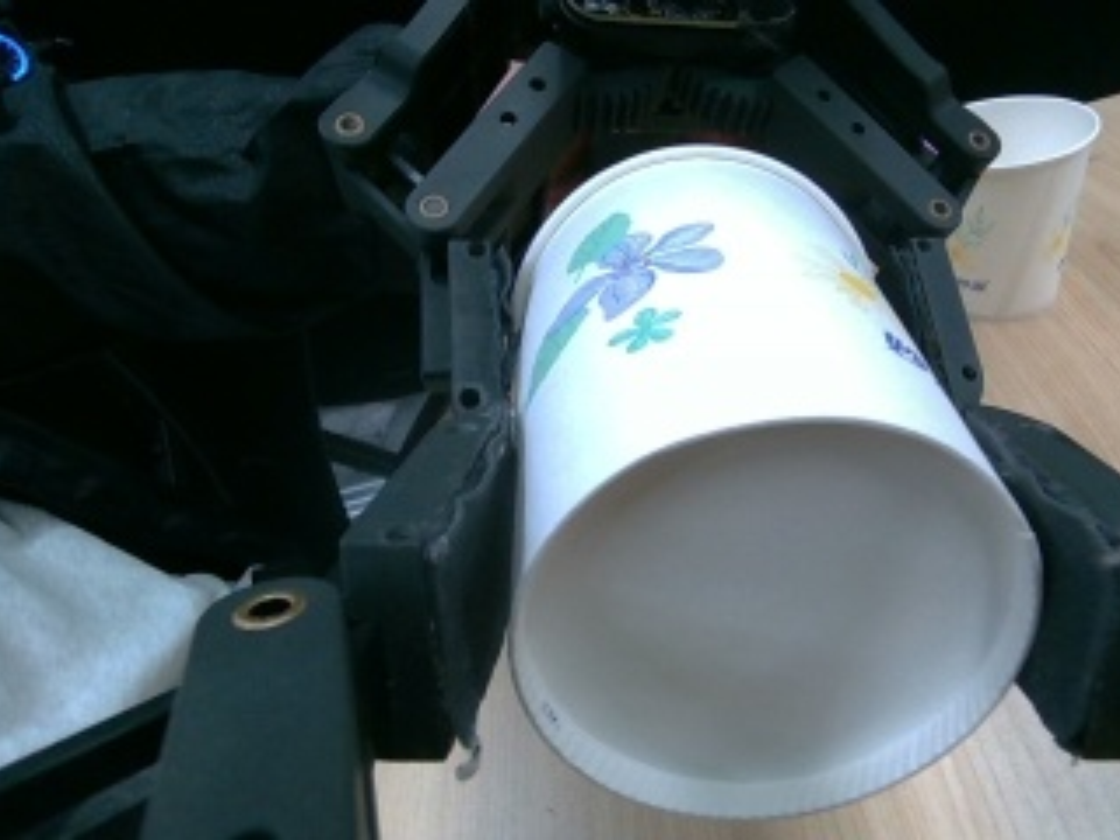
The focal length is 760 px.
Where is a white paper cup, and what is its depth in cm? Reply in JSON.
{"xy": [782, 582], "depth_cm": 7.6}
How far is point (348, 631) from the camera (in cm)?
6.6
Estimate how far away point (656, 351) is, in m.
0.079
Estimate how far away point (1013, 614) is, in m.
0.078
